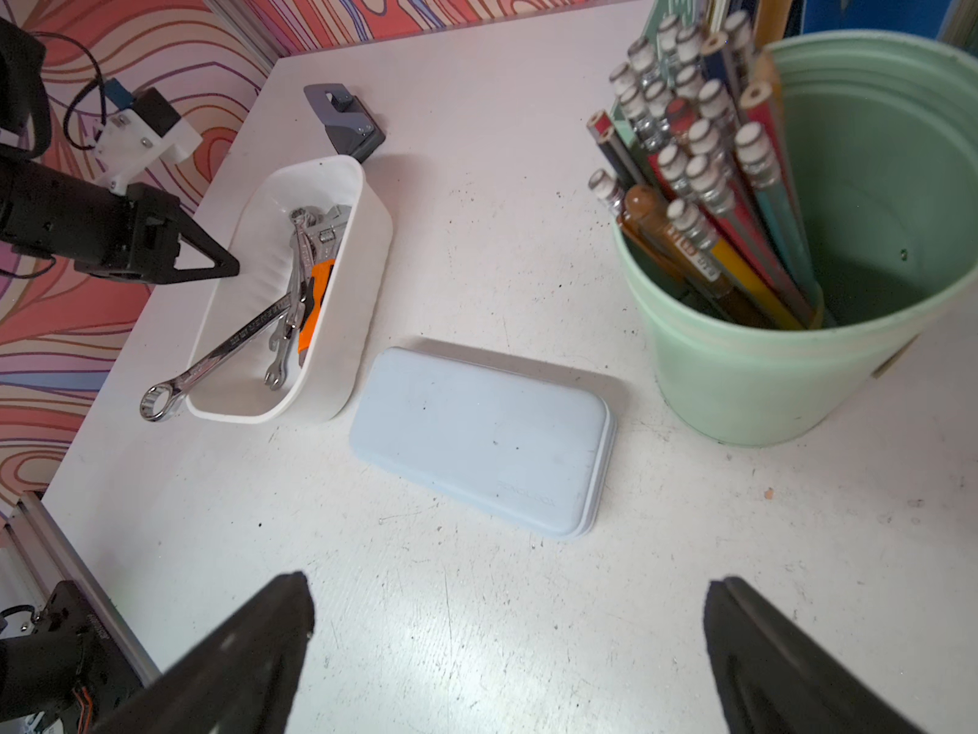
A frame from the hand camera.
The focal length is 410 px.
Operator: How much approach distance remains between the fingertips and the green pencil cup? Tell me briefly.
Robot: About 94 millimeters, forward only.
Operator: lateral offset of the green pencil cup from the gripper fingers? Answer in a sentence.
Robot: It comes to 130 millimeters right.
